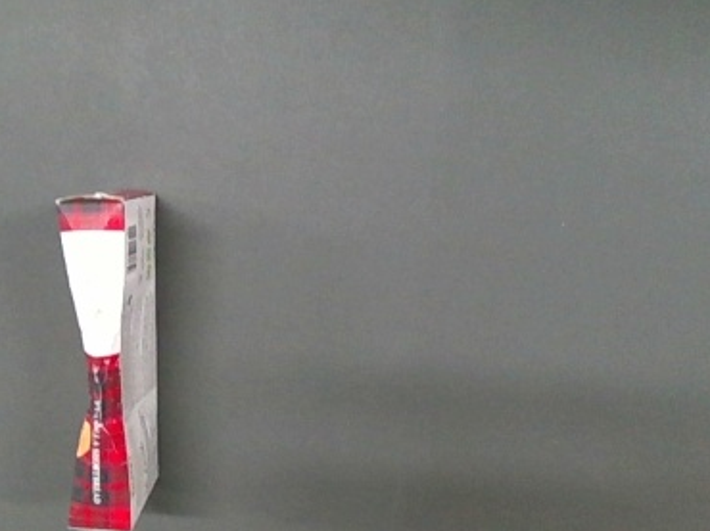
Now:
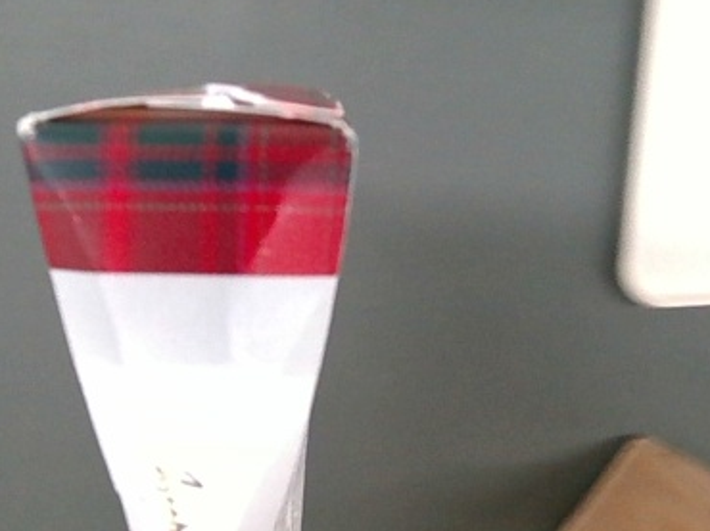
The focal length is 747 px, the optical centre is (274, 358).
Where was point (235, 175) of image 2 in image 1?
moved
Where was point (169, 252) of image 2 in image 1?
moved
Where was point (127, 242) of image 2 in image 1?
moved
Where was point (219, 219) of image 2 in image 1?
moved
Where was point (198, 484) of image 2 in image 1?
out of view
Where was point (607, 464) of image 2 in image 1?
out of view
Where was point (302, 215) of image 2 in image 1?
moved
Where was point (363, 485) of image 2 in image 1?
out of view
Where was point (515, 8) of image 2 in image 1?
out of view
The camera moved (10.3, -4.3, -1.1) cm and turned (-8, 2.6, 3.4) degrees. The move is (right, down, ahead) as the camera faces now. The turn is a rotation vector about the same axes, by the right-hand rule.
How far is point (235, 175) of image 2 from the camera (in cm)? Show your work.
Same point in image 1: it moved, so can't triangulate
Depth by eye ≈ 10.6 cm
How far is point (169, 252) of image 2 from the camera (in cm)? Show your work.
Same point in image 1: it moved, so can't triangulate
Depth by eye ≈ 10.8 cm
